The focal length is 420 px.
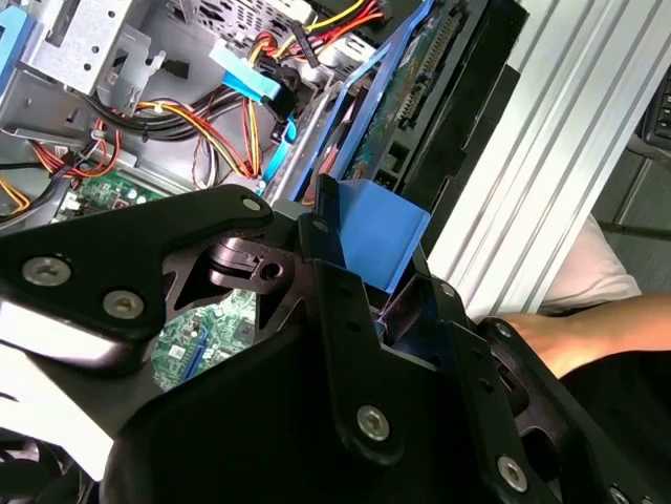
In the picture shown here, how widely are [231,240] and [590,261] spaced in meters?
0.861

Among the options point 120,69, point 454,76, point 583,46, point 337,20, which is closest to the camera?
point 454,76

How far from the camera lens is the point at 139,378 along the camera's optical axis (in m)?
0.069

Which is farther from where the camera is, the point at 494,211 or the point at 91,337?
the point at 494,211

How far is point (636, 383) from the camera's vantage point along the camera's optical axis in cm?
57.7

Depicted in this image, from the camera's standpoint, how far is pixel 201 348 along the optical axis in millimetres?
402

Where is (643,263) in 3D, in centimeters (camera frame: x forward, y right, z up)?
(146.5, 110.4, -4.6)

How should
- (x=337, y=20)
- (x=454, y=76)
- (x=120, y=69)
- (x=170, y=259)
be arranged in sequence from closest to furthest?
(x=170, y=259) → (x=454, y=76) → (x=337, y=20) → (x=120, y=69)

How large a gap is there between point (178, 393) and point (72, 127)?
1.040 feet

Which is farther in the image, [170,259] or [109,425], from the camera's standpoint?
[170,259]

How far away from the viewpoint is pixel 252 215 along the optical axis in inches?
4.24

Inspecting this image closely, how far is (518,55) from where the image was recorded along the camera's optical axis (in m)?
0.453

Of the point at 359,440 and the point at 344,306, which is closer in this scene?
the point at 359,440

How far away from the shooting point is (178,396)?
0.204 feet

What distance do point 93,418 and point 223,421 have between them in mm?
19

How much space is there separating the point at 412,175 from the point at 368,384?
0.276 feet

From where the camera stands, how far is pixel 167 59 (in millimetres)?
363

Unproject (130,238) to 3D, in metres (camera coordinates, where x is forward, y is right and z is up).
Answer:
(0.080, -0.039, 0.002)

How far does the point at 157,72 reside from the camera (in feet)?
1.190

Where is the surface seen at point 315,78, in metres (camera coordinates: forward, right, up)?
(0.322, -0.015, 0.134)

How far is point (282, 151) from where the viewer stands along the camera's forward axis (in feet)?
1.052

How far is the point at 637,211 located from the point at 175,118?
1.565 m

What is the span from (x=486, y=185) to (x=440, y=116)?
0.366 metres
